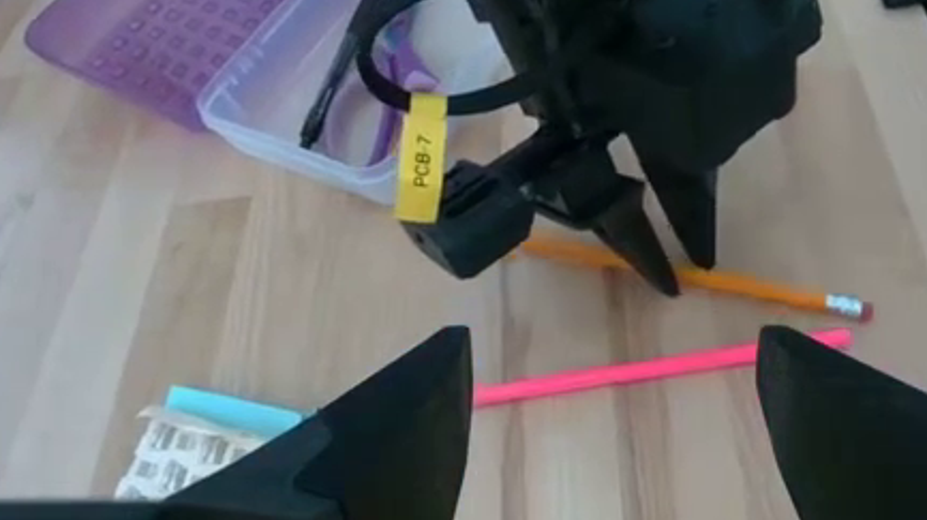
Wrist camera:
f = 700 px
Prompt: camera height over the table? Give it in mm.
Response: It's 283 mm up.

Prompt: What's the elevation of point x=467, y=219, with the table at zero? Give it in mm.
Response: It's 98 mm up.

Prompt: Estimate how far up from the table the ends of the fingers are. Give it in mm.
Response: The tips are 179 mm up.

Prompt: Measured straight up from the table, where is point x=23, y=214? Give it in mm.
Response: It's 0 mm up.

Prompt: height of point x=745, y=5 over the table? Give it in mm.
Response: Its height is 135 mm.

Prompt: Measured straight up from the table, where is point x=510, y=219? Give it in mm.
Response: Its height is 92 mm.

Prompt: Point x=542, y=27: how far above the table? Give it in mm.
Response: Its height is 129 mm.

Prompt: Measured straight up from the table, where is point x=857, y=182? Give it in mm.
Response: Its height is 0 mm.

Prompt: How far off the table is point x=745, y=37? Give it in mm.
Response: It's 136 mm up.

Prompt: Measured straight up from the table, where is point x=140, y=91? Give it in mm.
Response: Its height is 16 mm.

